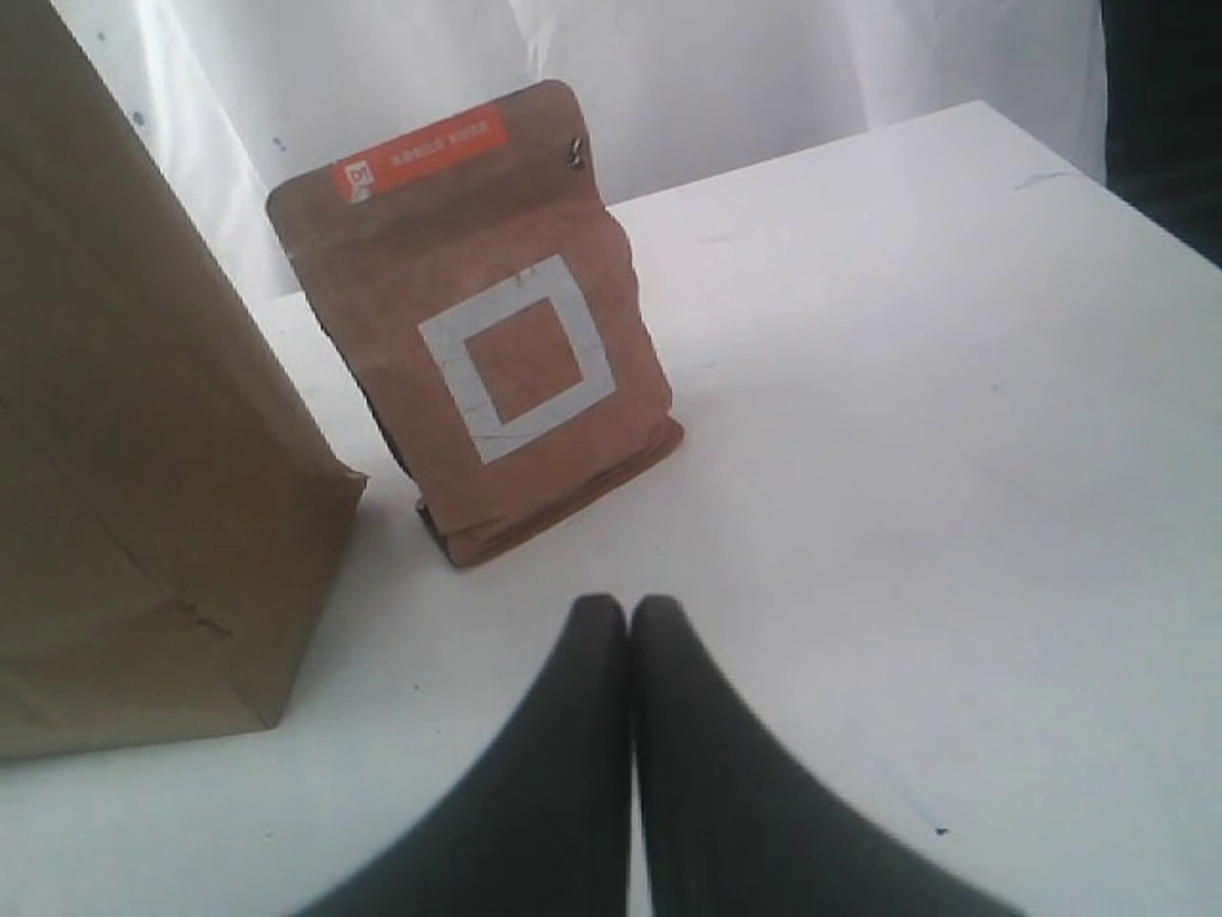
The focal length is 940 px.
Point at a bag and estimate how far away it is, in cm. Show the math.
Position in the image: (461, 256)
Edge pixels: (414, 134), (563, 519)
Size in pixels = sqrt((563 - 414)^2 + (519 - 134)^2) = 413 px
Real size ≈ 18.0 cm
Depth = focal length * real size / size in pixels = 940 * 18.0 / 413 = 41.0 cm
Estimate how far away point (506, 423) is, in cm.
40.1
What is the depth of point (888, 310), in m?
0.515
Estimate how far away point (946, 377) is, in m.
0.449
